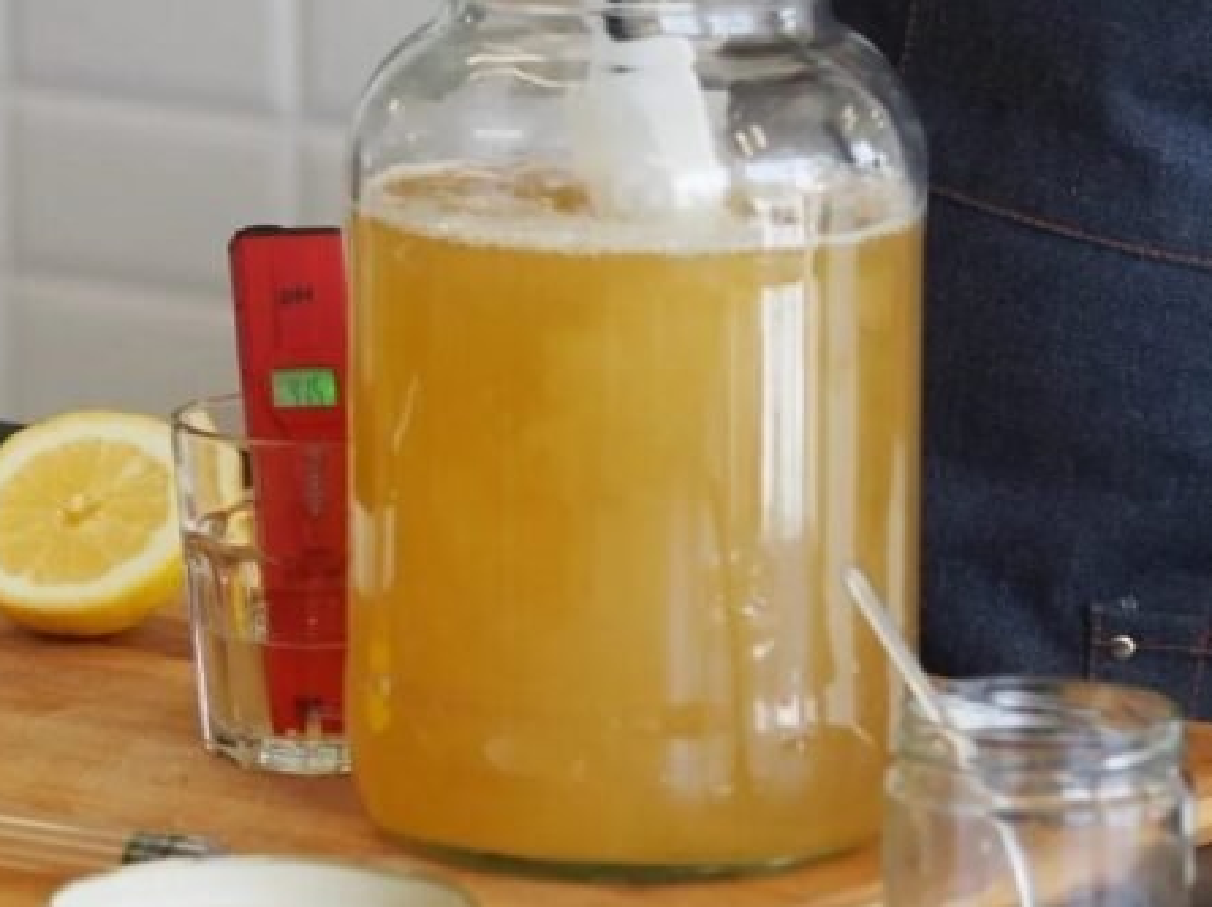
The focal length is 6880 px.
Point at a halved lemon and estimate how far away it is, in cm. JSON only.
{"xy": [74, 525], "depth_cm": 201.9}
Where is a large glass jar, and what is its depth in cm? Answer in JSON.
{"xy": [634, 397], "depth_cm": 172.3}
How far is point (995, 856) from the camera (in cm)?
163.1
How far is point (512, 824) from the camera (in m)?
1.745
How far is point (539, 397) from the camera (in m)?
1.727
